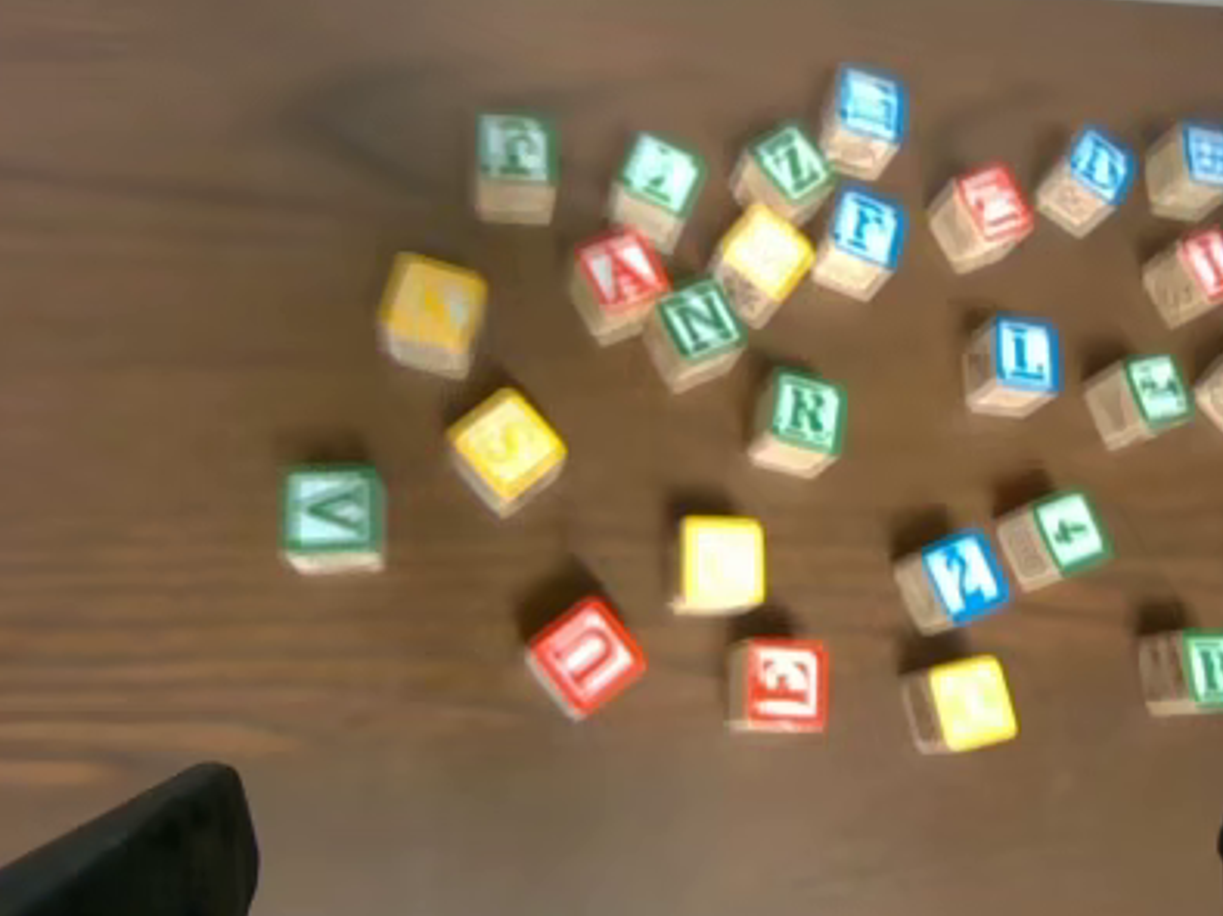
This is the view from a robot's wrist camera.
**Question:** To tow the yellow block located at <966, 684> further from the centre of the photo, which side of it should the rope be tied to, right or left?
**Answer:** right

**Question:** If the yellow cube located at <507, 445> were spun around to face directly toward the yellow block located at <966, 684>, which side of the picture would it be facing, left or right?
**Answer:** right

